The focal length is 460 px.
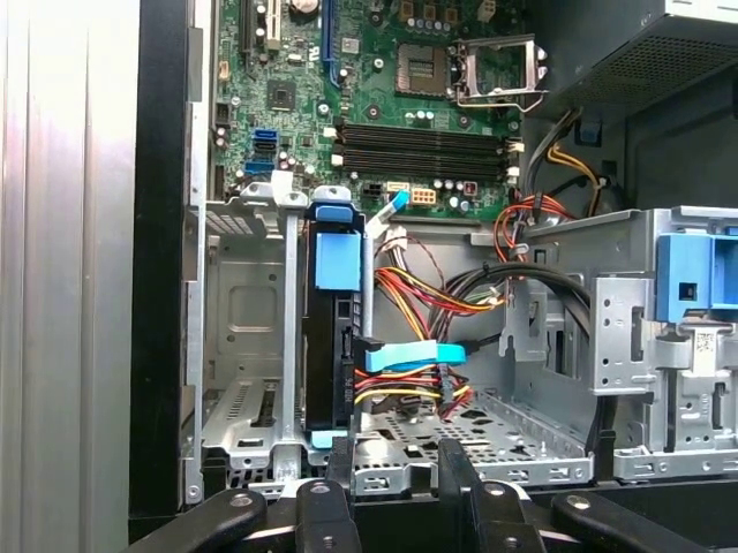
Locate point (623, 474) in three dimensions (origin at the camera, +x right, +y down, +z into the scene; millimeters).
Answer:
(130, 98, 230)

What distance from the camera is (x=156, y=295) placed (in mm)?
186

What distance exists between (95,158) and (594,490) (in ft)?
1.299

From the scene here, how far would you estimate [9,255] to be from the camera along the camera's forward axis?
335 mm

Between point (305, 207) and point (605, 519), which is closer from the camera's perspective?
point (605, 519)

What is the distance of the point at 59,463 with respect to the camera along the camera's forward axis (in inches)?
13.44

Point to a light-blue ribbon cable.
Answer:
(409, 356)

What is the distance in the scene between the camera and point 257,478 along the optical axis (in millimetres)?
209

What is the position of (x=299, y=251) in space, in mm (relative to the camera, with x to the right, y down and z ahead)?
(-34, -15, 220)

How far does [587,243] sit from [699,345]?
0.286ft

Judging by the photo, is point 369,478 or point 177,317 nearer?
point 177,317

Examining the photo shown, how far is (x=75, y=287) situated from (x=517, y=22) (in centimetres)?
41.6

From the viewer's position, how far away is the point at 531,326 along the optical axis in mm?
342

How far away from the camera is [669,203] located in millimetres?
363

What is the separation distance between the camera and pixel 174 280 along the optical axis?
0.616ft

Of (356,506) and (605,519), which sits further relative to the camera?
(356,506)

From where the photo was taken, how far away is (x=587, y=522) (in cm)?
9.7

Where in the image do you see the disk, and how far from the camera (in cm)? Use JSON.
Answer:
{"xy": [336, 334], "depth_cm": 22.1}

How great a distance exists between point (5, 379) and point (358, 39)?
375 mm
